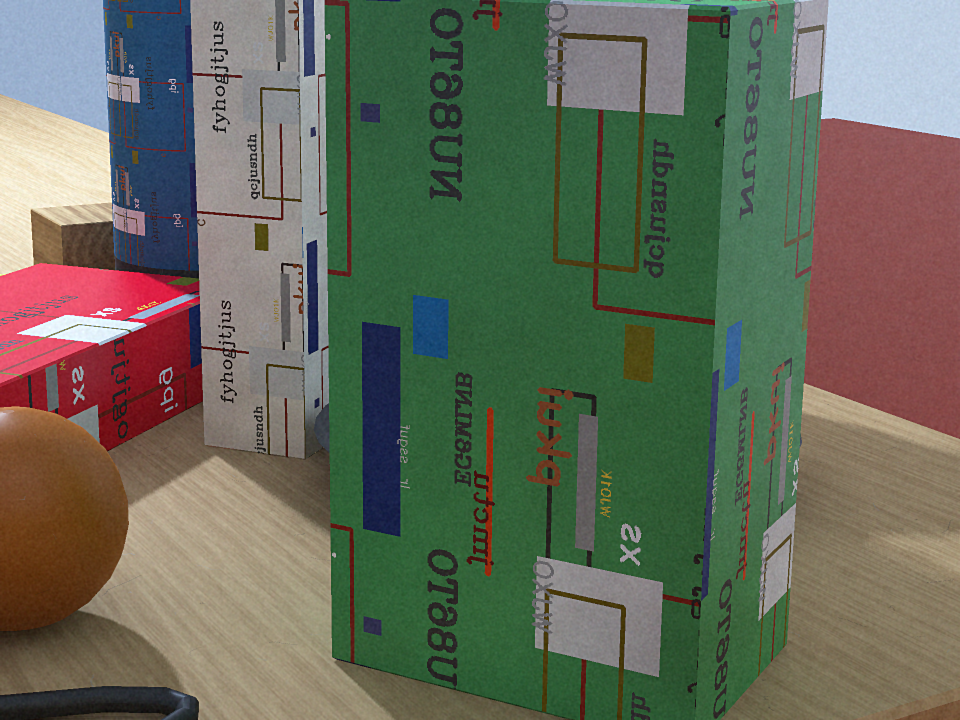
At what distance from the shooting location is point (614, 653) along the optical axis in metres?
0.38

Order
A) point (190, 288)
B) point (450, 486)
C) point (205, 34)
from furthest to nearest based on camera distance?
point (190, 288)
point (205, 34)
point (450, 486)

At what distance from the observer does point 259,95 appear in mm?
538

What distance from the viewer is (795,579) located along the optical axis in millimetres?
470

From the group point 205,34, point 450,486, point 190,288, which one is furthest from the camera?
point 190,288

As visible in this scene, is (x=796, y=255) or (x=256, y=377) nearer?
(x=796, y=255)

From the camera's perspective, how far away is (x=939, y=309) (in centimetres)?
346.4

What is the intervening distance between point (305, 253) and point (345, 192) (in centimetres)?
16.7

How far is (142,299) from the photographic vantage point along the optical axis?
621 mm

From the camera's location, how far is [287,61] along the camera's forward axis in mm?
532

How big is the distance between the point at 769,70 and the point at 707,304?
0.172ft

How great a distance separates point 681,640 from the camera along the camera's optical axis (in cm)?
36.7

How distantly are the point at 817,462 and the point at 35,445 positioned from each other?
0.28 metres

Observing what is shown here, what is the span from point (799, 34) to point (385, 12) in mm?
91

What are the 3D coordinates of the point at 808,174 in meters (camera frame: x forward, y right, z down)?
(0.389, 0.076, -0.043)

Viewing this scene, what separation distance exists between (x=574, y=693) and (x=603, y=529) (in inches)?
1.63

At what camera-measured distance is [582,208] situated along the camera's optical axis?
355mm

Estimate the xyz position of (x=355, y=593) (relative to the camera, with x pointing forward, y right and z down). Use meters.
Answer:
(0.408, -0.030, 0.057)

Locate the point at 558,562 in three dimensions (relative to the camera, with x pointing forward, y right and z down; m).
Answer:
(0.378, 0.018, 0.046)

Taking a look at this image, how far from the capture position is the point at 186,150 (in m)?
0.65

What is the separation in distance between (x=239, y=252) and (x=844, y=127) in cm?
606.3

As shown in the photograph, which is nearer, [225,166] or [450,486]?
[450,486]

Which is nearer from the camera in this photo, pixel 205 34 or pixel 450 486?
pixel 450 486
